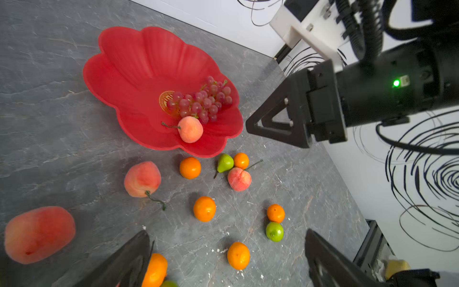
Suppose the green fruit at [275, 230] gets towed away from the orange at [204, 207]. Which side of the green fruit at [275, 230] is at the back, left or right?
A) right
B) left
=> B
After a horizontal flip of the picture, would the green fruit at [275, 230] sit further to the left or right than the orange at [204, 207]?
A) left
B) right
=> A
